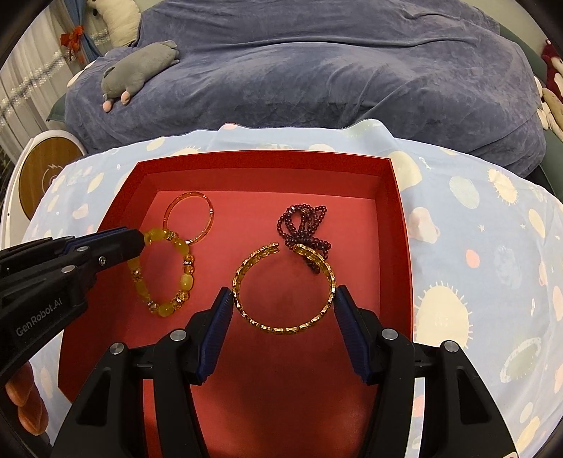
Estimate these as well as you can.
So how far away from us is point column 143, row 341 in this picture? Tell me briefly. Its depth is about 5.6 inches.
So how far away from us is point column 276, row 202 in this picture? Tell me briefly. Its depth is about 7.8 inches.
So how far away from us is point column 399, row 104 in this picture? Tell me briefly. Its depth is about 20.2 inches.
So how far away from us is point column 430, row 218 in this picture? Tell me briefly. Its depth is about 6.4 inches.
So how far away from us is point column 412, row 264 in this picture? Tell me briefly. Its depth is about 5.7 inches.
